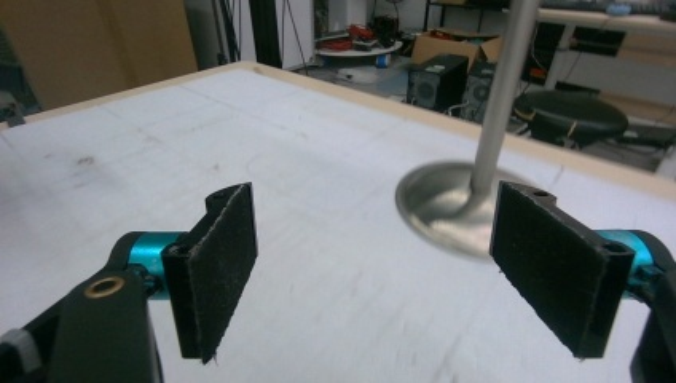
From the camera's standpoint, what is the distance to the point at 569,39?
5.290ft

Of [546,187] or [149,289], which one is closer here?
[149,289]

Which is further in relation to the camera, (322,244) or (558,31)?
(558,31)

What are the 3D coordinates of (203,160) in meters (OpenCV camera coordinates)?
(-0.154, -0.034, 0.395)

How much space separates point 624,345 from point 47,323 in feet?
0.92

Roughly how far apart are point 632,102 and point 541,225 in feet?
7.43

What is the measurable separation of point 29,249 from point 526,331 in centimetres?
37.8

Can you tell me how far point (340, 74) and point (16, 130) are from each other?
2473 millimetres

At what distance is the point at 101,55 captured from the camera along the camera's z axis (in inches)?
61.94

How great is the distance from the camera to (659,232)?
0.966 feet

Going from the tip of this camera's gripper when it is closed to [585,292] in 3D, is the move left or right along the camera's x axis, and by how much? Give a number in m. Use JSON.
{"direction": "right", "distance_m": 0.041}

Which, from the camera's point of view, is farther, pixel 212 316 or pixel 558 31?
pixel 558 31

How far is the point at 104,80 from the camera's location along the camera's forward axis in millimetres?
1623

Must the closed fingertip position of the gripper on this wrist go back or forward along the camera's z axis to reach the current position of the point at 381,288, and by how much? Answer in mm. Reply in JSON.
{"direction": "forward", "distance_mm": 135}

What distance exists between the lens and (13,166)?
15.21 inches

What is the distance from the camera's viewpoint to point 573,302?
0.07 metres

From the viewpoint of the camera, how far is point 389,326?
222 millimetres

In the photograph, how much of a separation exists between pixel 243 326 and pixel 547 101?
1.20 m

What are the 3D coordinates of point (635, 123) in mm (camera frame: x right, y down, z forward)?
(1546, -348, 1789)

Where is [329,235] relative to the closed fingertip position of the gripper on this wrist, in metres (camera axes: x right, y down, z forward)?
(-0.017, 0.031, 0.181)

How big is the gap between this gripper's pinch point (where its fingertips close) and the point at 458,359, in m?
0.14

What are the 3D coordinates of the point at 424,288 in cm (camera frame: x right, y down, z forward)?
(6.2, 7.0, 24.7)

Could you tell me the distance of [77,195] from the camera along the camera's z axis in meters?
0.34

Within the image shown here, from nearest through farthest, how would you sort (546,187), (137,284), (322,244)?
1. (137,284)
2. (322,244)
3. (546,187)

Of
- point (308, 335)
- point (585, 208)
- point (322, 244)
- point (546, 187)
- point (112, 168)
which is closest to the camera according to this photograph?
point (308, 335)

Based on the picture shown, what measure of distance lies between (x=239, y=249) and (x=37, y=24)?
189.6 centimetres

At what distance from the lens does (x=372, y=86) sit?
2.52 meters
